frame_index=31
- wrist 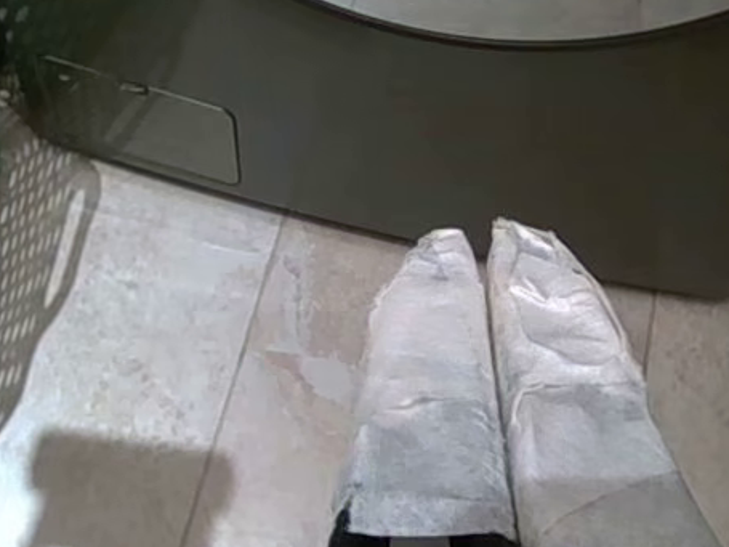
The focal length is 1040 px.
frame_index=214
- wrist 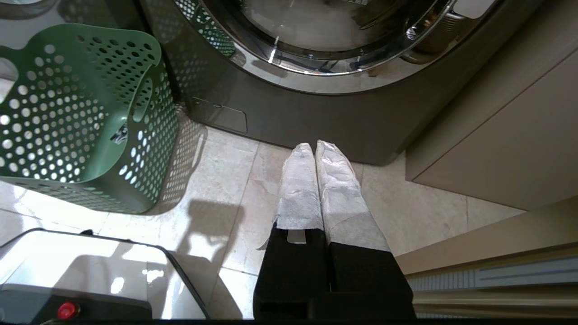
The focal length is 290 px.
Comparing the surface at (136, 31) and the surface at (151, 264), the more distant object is the surface at (136, 31).
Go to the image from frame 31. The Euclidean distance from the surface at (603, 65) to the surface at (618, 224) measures 18.5 cm.
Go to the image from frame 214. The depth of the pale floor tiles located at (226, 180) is 82.5 cm.
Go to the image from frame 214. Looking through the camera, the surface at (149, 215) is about 76.4 cm away.
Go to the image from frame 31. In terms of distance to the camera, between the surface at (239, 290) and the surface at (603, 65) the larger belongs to the surface at (239, 290).
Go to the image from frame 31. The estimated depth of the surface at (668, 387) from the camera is 84.4 cm.
